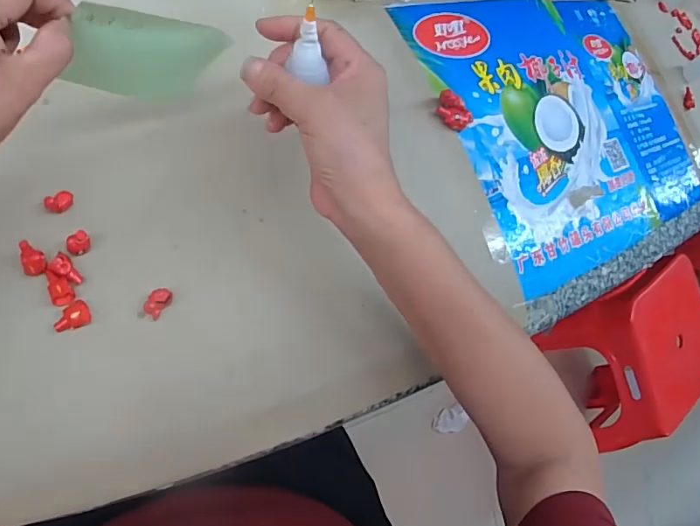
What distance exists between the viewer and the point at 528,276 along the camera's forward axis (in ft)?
1.497

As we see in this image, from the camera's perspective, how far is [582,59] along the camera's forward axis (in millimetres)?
564

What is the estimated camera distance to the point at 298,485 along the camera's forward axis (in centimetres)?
48.4

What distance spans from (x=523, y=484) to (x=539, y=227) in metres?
0.230

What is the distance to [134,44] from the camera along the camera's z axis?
0.268 metres

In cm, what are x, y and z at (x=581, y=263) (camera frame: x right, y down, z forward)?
(22.7, 0.2, 48.7)

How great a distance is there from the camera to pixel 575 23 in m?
0.583

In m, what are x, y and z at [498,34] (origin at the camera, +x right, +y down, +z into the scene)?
(0.170, -0.232, 0.521)

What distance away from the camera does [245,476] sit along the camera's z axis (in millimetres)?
480

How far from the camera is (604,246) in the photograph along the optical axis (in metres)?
0.500

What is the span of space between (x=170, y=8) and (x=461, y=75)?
27.0 centimetres

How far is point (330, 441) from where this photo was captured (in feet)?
1.716

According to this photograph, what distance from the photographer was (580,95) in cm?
54.1

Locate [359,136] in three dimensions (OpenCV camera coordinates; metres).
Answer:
(0.007, -0.072, 0.304)
